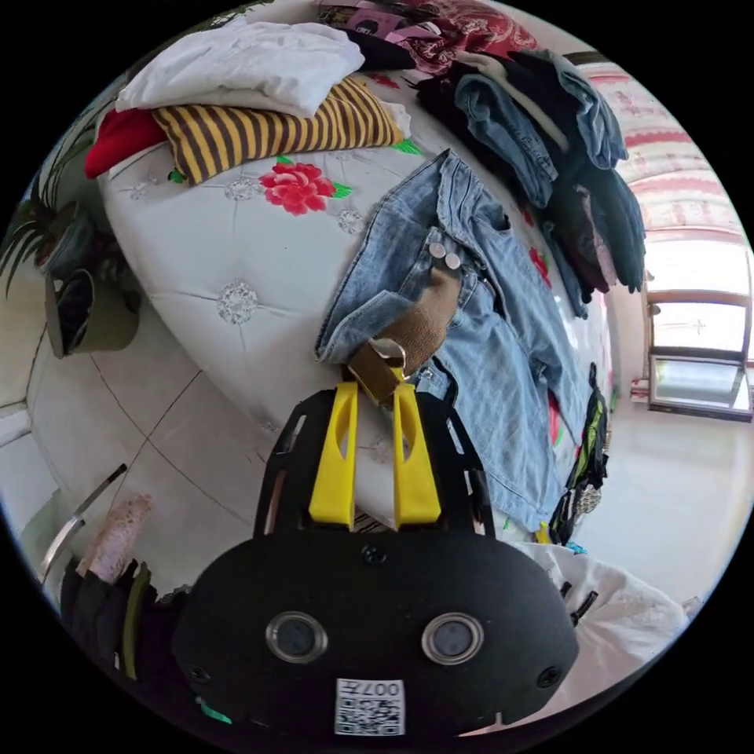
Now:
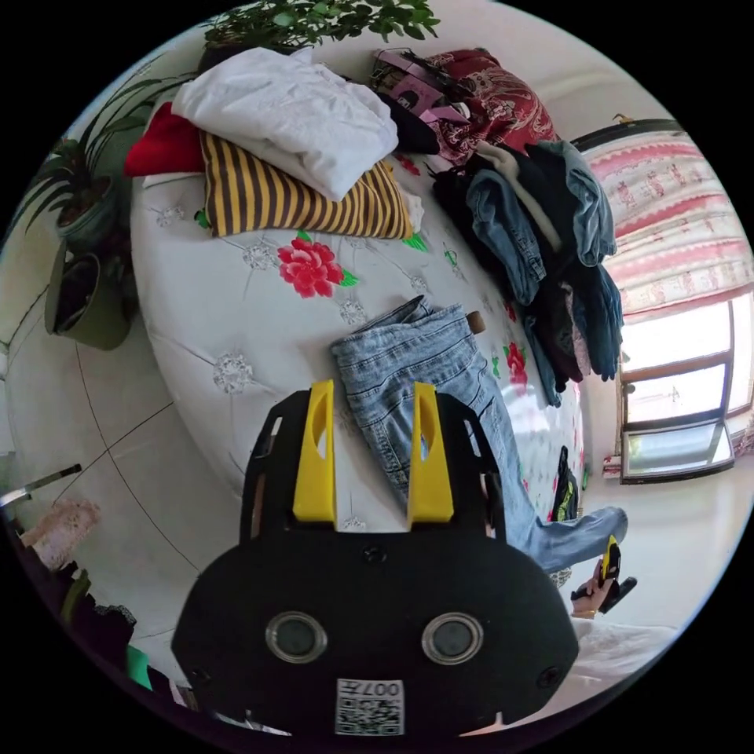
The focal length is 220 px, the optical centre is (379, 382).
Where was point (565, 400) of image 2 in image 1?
[592, 315]
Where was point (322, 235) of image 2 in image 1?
[303, 155]
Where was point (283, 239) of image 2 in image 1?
[263, 168]
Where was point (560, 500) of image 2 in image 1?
[590, 419]
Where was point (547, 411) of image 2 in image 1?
[575, 325]
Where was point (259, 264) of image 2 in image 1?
[243, 195]
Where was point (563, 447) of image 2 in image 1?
[592, 363]
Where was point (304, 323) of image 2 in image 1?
[301, 239]
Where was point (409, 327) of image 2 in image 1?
moved
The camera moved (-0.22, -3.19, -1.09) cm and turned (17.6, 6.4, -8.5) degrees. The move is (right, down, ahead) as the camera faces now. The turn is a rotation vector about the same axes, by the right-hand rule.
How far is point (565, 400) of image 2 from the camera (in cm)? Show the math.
In image 1: (592, 315)
Lens distortion: too large to triangulate
Depth ≈ 103.4 cm
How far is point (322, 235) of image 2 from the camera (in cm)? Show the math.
In image 1: (303, 155)
Lens distortion: too large to triangulate
Depth ≈ 27.2 cm
